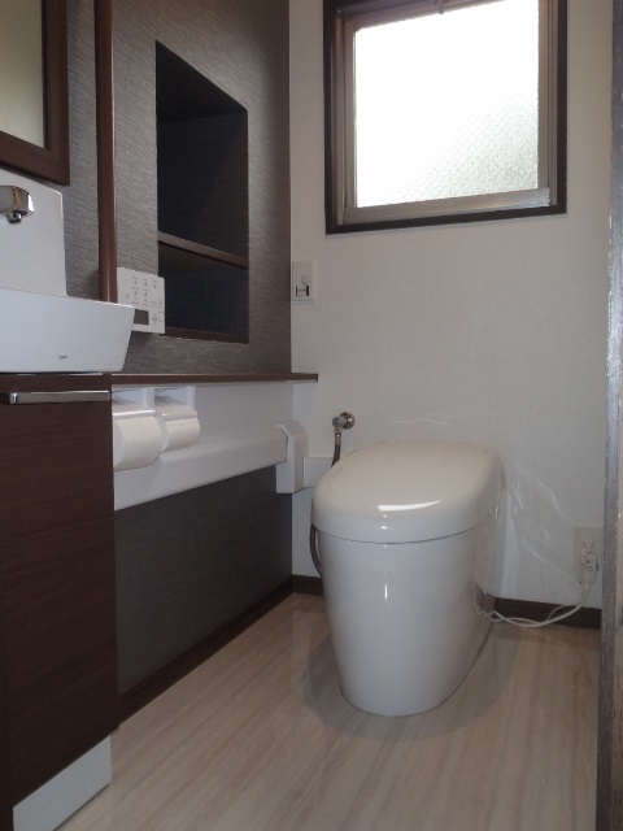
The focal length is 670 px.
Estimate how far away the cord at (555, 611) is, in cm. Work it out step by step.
Endpoints: (483, 611), (587, 596)
Actual size ≈ 28.9 cm
Size in the image = √((587 - 483)² + (611 - 596)²) = 105 px
Depth = focal length · actual size / size in the image = 670 · 28.9 / 105 = 184.4 cm
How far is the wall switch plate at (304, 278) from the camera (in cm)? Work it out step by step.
Endpoints: (302, 260), (302, 301)
Actual size ≈ 12.3 cm
Size in the image = 301 - 260 = 41 px
Depth = focal length · actual size / size in the image = 670 · 12.3 / 41 = 201.0 cm
